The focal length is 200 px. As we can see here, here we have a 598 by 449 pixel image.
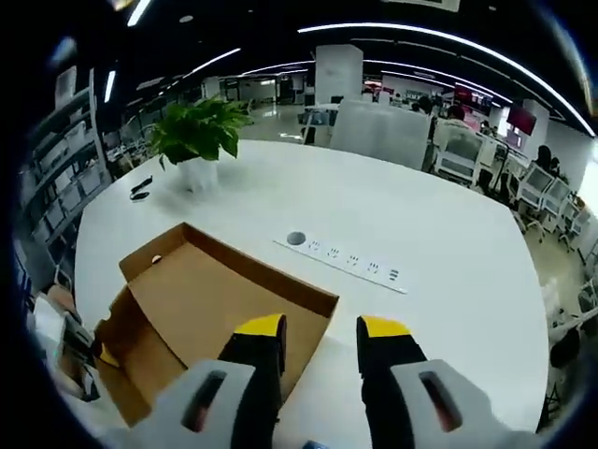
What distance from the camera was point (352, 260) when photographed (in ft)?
1.225

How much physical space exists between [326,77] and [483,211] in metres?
5.582

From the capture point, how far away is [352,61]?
3.864m

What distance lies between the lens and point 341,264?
0.366 meters

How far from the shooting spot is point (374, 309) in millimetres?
292

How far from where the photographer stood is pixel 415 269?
0.348 meters

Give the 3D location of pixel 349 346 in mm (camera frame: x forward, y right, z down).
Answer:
(245, 51, 172)

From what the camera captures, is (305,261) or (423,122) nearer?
(305,261)

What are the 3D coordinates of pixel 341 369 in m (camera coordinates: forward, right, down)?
(0.217, 0.037, 0.195)

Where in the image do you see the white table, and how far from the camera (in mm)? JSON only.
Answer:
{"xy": [431, 243], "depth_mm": 403}

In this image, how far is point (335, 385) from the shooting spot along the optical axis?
0.199 m

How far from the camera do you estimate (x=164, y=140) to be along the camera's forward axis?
16.46 inches

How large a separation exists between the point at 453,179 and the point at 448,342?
2141 mm

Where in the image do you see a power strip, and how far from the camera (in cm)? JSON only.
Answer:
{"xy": [342, 265], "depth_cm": 36.4}

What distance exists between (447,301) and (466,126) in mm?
2123

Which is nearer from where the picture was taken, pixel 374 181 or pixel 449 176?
pixel 374 181

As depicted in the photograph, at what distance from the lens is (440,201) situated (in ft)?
1.791

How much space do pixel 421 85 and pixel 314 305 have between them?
628.3 centimetres
